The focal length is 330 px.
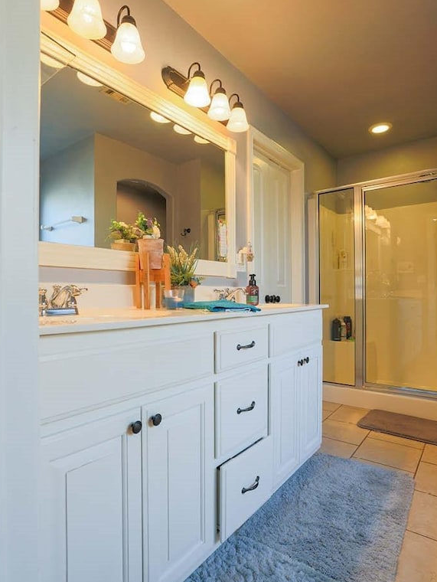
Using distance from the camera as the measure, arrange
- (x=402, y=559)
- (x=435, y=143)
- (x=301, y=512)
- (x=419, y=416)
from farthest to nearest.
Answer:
(x=435, y=143), (x=419, y=416), (x=301, y=512), (x=402, y=559)

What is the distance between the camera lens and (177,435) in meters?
1.01

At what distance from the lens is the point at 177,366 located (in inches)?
40.2

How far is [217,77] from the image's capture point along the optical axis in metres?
2.02

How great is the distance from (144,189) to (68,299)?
654 millimetres

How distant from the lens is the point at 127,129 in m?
1.51

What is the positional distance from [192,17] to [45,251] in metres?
1.51

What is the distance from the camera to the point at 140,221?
1.53 m

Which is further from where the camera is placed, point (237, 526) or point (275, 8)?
point (275, 8)

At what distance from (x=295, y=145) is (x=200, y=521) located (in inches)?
110

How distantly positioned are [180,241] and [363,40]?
63.7 inches

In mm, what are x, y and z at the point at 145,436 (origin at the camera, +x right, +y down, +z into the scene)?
(-198, 395, 911)

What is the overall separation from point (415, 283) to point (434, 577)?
252 centimetres

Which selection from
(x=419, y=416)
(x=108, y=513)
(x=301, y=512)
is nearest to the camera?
(x=108, y=513)

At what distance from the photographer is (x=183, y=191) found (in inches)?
69.4

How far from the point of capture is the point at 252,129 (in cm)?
228

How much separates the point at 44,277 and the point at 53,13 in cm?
95

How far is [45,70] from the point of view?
4.02ft

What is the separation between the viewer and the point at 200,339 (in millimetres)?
1111

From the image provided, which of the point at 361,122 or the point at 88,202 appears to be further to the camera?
the point at 361,122

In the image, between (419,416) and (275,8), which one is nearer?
(275,8)

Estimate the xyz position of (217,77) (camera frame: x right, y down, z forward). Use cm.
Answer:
(0, -130, 202)

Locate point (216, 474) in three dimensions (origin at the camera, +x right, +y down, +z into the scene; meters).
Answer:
(-0.01, 0.64, 1.17)
